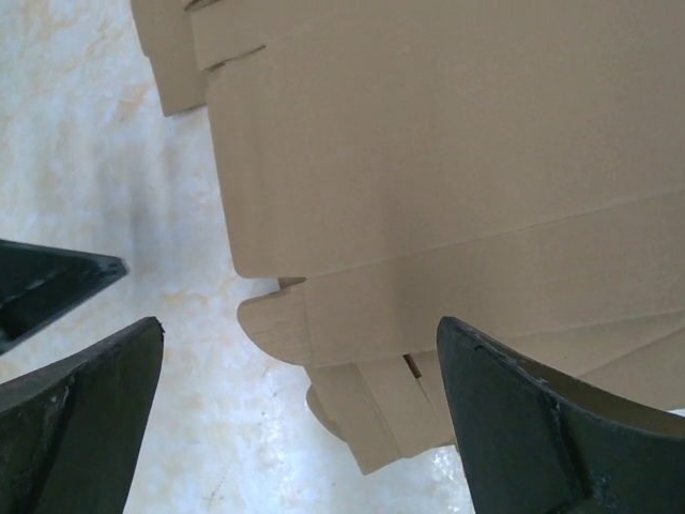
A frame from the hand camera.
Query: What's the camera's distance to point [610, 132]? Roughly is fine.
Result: 26 centimetres or so.
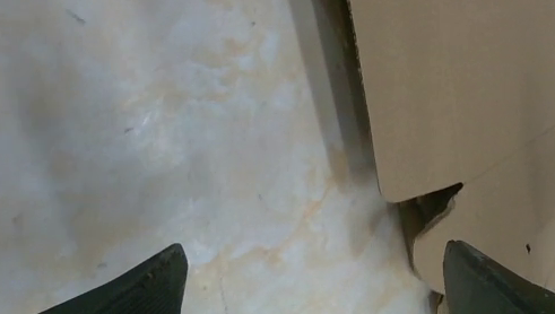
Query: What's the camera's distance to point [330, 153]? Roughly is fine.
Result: 23 centimetres or so.
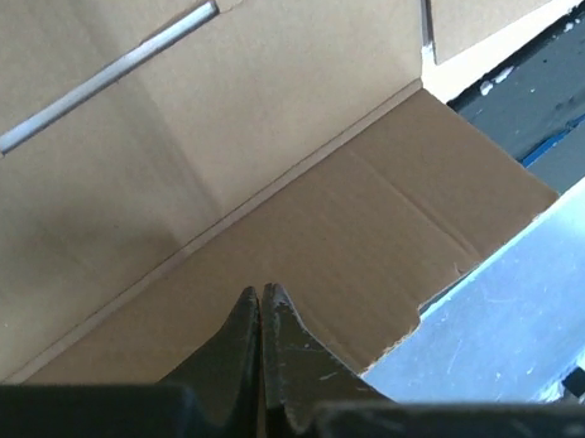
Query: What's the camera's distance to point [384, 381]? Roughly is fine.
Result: 32 centimetres or so.
